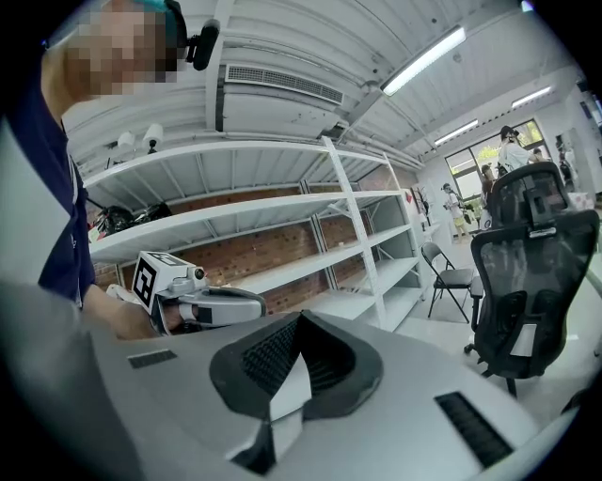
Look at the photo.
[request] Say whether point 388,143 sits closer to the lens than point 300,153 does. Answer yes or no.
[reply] no
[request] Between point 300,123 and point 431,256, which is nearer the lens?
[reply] point 431,256
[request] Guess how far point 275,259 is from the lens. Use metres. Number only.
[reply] 1.37
